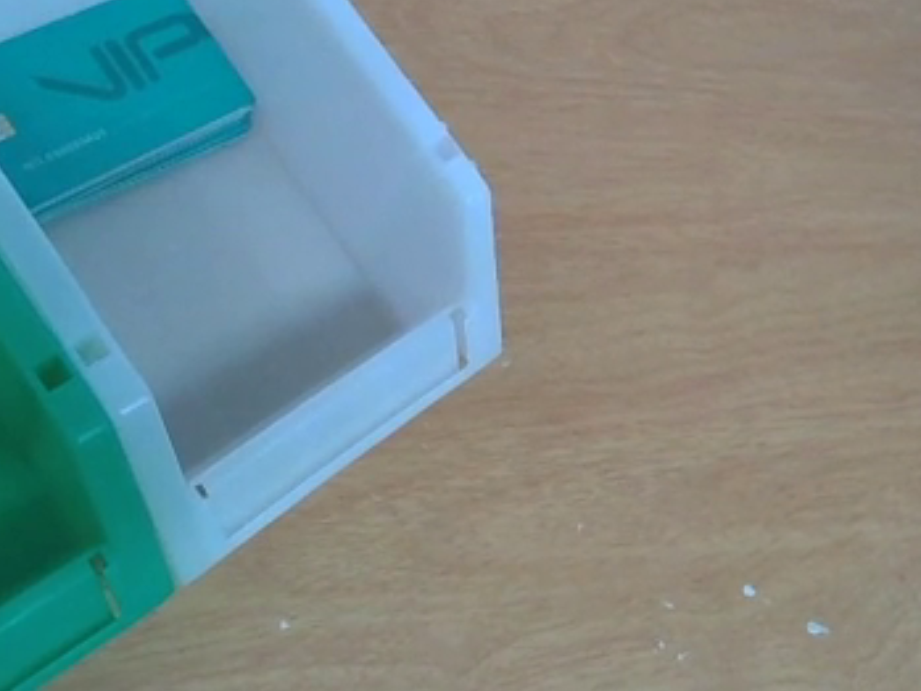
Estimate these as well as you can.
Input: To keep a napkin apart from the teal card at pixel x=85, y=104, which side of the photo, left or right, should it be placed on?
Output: right
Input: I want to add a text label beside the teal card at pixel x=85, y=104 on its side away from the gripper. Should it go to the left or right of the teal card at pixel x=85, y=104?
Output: left
